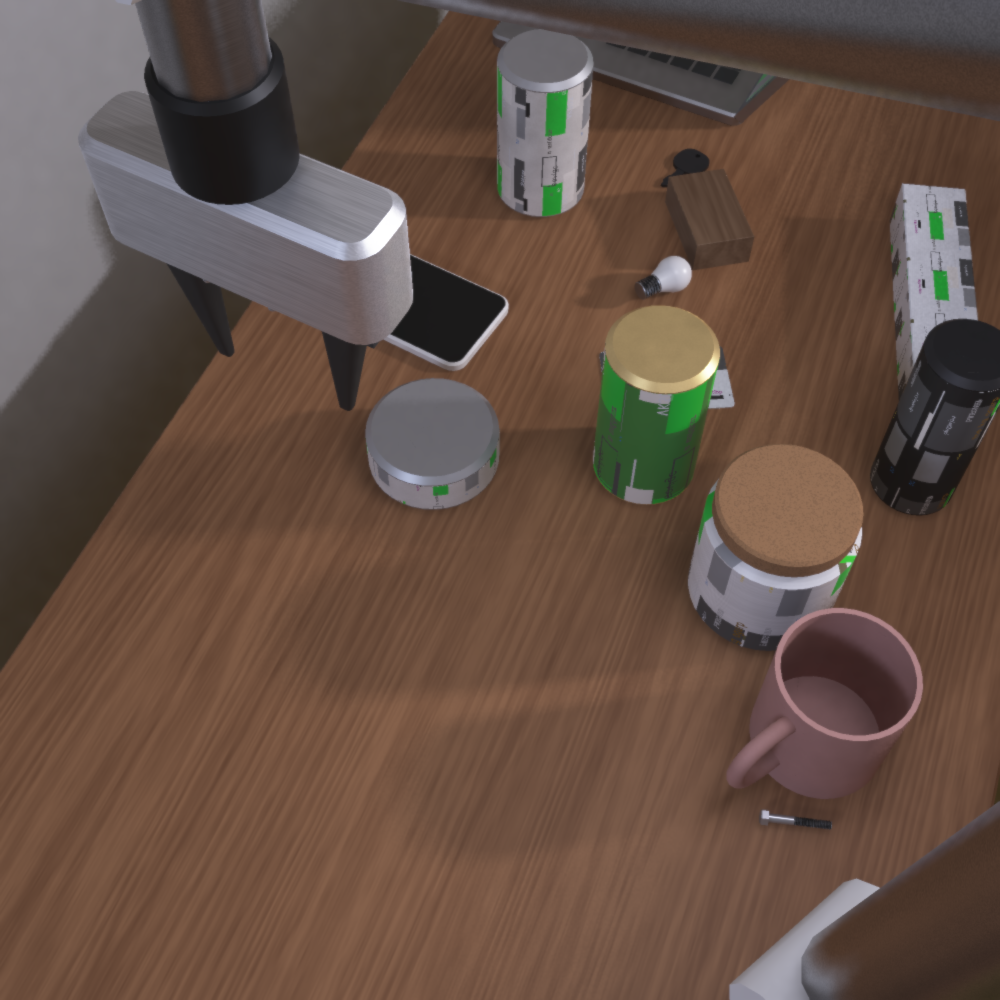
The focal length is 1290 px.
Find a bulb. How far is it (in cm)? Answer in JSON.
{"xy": [665, 278], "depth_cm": 90.4}
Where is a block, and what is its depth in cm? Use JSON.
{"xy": [709, 219], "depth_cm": 92.7}
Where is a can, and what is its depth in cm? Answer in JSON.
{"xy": [433, 443], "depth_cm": 80.5}
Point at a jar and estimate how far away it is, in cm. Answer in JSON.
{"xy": [774, 543], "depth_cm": 68.9}
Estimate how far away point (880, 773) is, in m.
0.722
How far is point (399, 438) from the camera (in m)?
0.807
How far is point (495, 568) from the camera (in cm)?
79.5
